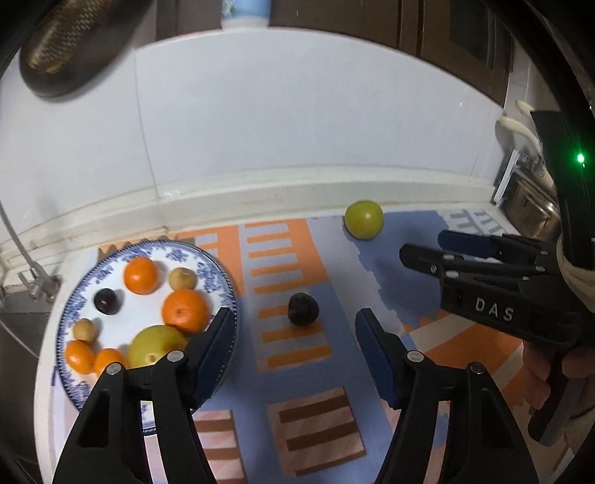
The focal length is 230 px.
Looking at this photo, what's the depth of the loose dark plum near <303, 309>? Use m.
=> That's 0.183 m.
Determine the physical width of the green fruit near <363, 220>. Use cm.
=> It's about 5.0 cm across.
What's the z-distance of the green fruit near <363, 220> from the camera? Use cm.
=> Its depth is about 25.4 cm.
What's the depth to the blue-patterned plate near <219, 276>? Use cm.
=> Approximately 21.4 cm.
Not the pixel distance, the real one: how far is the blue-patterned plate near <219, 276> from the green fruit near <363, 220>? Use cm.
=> I'd say 16.9 cm.
